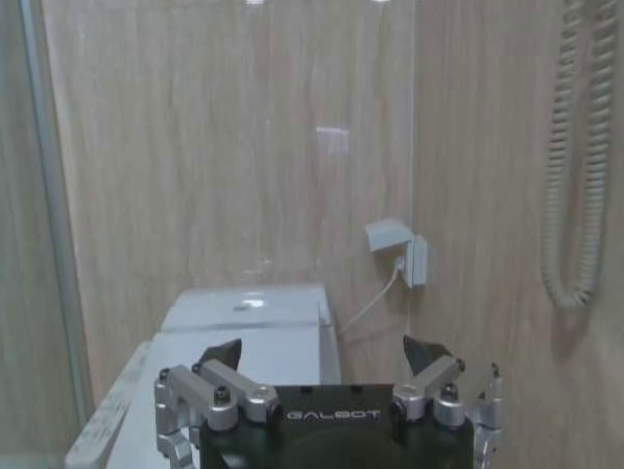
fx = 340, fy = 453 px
Q1. Tell me the distance from the viewpoint to the surface at [424, 290]. (in cm)
A1. 93.0

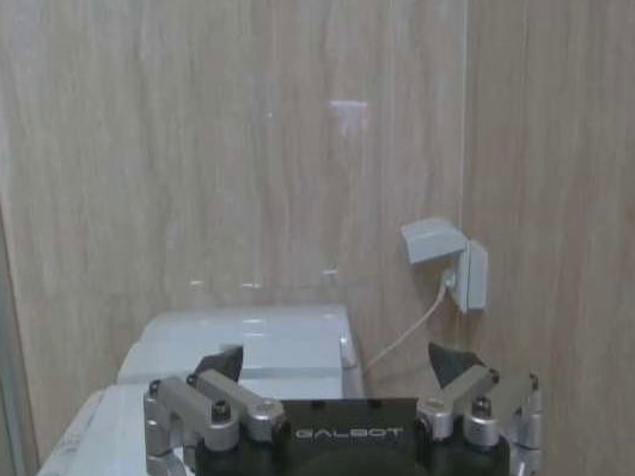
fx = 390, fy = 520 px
Q2. Tell me the distance from the viewpoint to the surface at [99, 264]. (in cm)
A2. 91.3

